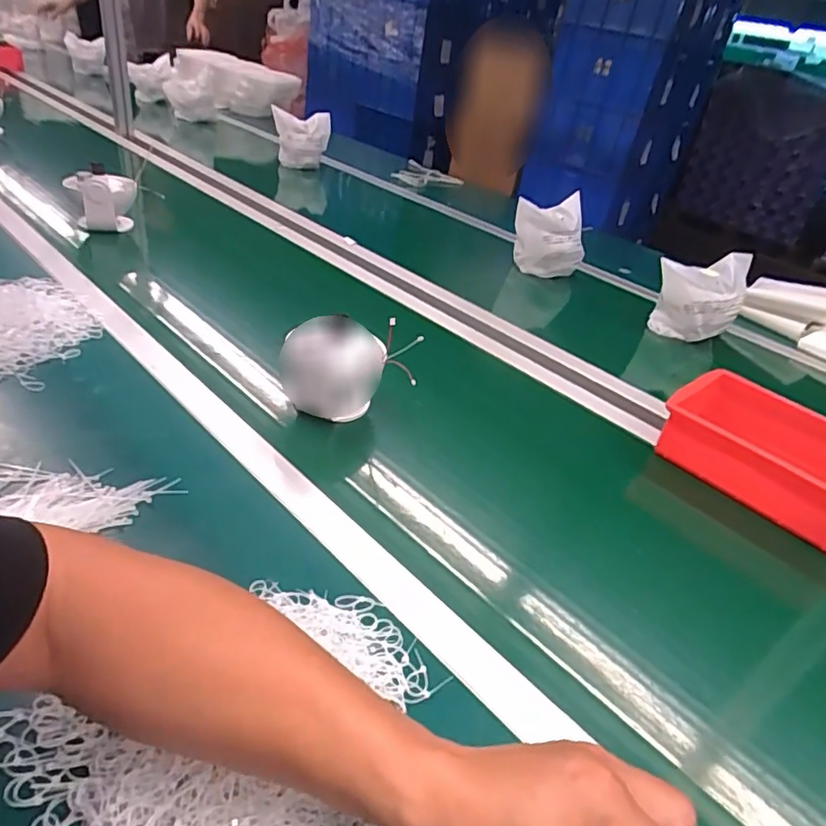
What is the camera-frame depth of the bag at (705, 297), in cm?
104.1
